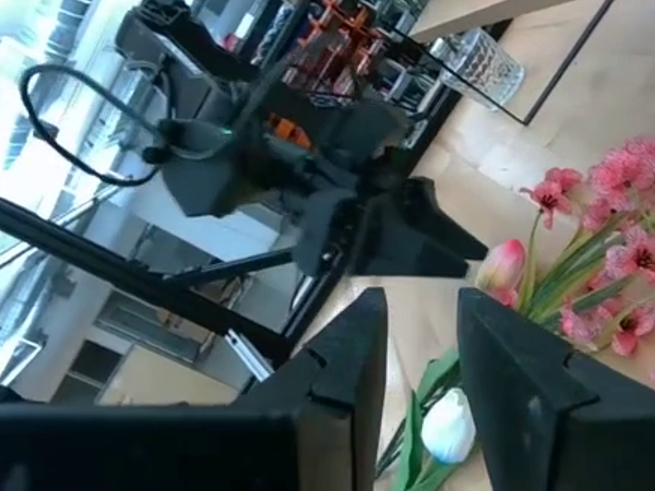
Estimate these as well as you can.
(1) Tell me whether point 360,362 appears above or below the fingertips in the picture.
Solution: In the picture, point 360,362 is below the fingertips.
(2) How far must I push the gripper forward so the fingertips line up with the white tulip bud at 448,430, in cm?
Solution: Around 13.8 cm to go.
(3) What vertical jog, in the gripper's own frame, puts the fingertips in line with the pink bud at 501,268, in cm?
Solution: In the tool frame, the vertical correction needed to align with the pink bud at 501,268 is 10.5 cm down.
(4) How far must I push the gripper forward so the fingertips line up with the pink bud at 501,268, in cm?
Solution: Around 23.8 cm to go.
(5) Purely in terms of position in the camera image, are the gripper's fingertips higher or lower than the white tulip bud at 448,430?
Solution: In the camera image, the gripper's fingertips appear higher than the white tulip bud at 448,430.
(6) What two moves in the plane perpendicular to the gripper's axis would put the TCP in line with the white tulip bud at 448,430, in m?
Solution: Go 0.036 m to the right and 0.168 m down.
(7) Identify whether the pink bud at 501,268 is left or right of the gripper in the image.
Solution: right
